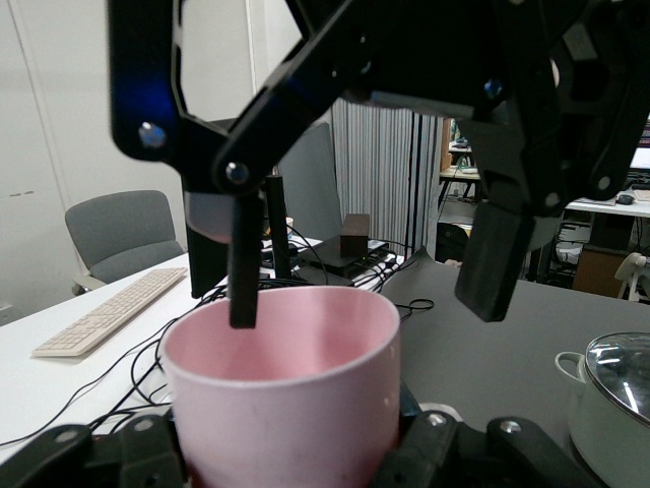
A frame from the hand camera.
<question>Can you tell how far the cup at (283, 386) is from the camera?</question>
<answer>Roughly 0.086 m.</answer>
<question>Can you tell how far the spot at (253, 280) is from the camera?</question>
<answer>Roughly 0.123 m.</answer>
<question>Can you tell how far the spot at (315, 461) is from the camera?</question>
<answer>Roughly 0.094 m.</answer>
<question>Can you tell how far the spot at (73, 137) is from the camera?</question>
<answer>Roughly 2.005 m.</answer>
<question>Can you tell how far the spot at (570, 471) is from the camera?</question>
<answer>Roughly 0.089 m.</answer>
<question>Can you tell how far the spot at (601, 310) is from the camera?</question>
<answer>Roughly 0.946 m.</answer>
